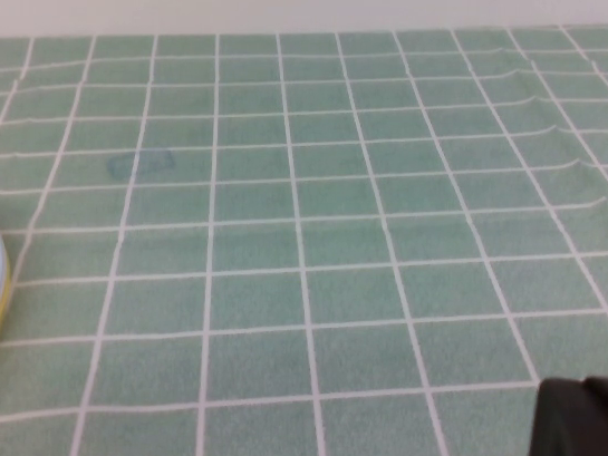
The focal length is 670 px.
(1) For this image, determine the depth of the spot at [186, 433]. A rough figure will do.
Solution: approximately 0.25 m
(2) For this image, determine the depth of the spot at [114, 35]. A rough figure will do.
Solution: approximately 0.48 m
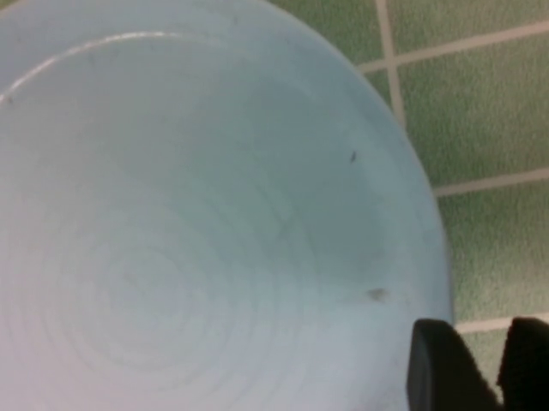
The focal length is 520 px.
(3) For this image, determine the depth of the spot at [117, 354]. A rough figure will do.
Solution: approximately 0.18 m
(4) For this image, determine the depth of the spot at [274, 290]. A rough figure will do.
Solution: approximately 0.17 m
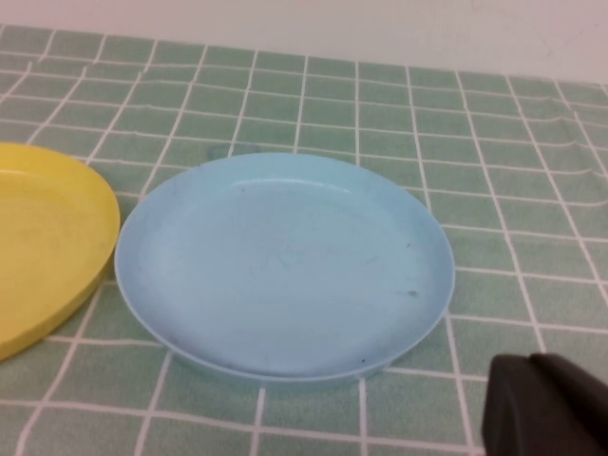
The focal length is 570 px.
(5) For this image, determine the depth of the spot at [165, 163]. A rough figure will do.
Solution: approximately 0.42 m
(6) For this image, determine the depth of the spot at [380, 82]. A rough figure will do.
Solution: approximately 0.56 m
